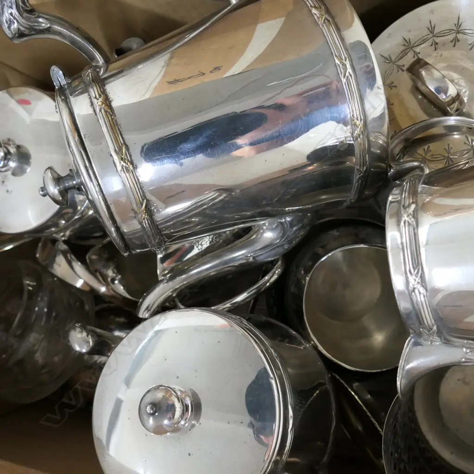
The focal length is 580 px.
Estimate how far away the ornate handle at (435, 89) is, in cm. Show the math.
Endpoints: (410, 63), (461, 114)
Actual size ~ 5.6 cm
Size in pixels = sqrt((461 - 410)**2 + (114 - 63)**2) = 72 px
Distance from the camera = focal length * actual size / size in pixels = 580 * 5.6 / 72 = 45.1 cm
